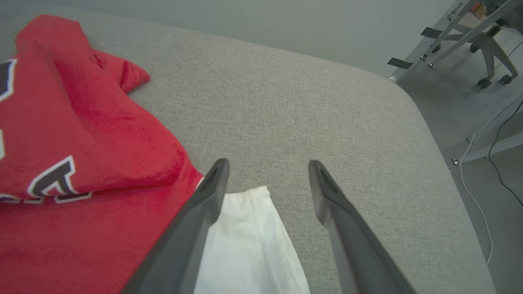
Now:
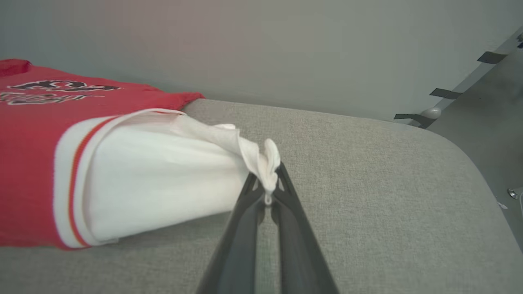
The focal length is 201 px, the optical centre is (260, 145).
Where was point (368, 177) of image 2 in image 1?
[335, 82]
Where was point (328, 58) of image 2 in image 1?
[313, 20]
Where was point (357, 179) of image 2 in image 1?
[328, 81]
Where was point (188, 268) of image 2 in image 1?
[219, 103]
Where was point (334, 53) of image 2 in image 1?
[318, 16]
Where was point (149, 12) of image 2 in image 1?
out of view
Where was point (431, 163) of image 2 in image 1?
[380, 84]
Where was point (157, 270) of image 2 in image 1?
[200, 101]
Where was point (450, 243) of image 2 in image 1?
[386, 121]
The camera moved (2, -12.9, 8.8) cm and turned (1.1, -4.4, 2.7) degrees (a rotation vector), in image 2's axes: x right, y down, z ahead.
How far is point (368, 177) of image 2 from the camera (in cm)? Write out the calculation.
In image 1: (335, 82)
Lens distortion: small
With the camera's turn undone = (335, 82) rotated by (-1.1, 4.4, -2.7) degrees = (350, 80)
Disparity in y = 80 − 177 = -97 px
Pixels from centre = 80 − 145 = -65 px
Depth = (focal length × move down − pixels from centre × move ahead) ÷ disparity = (201 × (-12.9) − (-65) × 8.8) ÷ (-97) = (-2592.9 − (-572)) ÷ (-97) = -2020.9 ÷ (-97) = 20.8 cm
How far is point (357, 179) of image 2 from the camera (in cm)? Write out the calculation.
In image 1: (328, 81)
Lens distortion: small
With the camera's turn undone = (328, 81) rotated by (-1.1, 4.4, -2.7) degrees = (342, 80)
Disparity in y = 80 − 179 = -99 px
Pixels from centre = 80 − 145 = -65 px
Depth = (focal length × move down − pixels from centre × move ahead) ÷ disparity = (201 × (-12.9) − (-65) × 8.8) ÷ (-99) = (-2592.9 − (-572)) ÷ (-99) = -2020.9 ÷ (-99) = 20.4 cm
